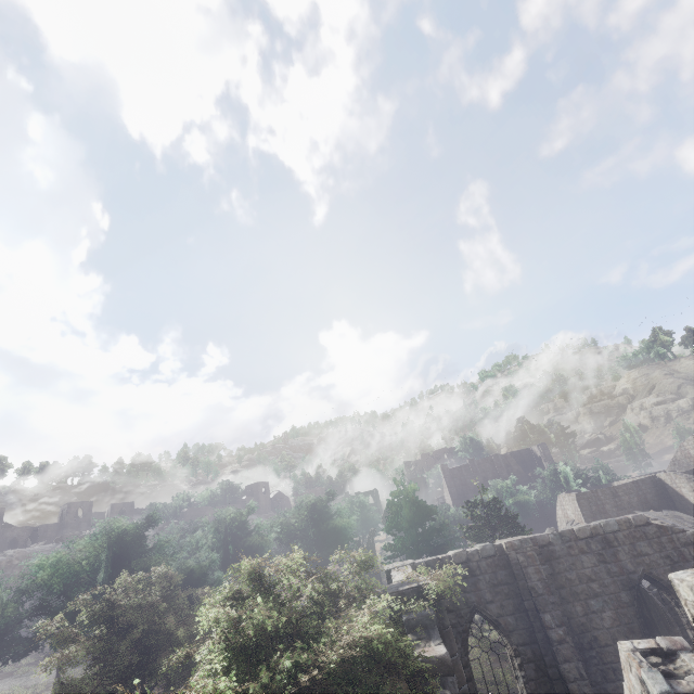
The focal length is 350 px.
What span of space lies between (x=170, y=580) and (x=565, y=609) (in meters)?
21.8

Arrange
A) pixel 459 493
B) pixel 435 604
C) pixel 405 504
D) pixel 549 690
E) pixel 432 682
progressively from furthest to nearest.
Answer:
pixel 459 493 → pixel 405 504 → pixel 549 690 → pixel 435 604 → pixel 432 682

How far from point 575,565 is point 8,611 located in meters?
39.7

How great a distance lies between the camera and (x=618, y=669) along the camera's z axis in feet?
40.5

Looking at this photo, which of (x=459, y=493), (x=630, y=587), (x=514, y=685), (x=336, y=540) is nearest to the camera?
(x=630, y=587)

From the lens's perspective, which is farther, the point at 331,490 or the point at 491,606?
the point at 331,490

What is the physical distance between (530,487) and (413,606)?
60264mm

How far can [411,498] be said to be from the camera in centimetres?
3008

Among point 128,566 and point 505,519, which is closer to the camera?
point 505,519

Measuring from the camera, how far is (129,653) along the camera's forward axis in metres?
17.8

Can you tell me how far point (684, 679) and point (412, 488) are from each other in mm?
23852

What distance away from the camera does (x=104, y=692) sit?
55.5ft

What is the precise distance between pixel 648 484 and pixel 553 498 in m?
14.3

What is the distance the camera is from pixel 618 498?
3809cm

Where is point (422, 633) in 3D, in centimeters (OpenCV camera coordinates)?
(188, 715, 866)

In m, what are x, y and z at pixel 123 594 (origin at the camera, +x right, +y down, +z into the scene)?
(-12.35, 13.67, 19.14)

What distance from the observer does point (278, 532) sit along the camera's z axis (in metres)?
43.1

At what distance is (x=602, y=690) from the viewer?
12.2 meters

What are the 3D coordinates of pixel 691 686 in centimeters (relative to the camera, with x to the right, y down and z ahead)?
(681, 672, 686)

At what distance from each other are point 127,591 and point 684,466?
62211 millimetres

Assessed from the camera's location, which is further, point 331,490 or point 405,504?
point 331,490

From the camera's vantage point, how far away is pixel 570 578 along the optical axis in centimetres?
1363

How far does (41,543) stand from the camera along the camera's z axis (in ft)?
242
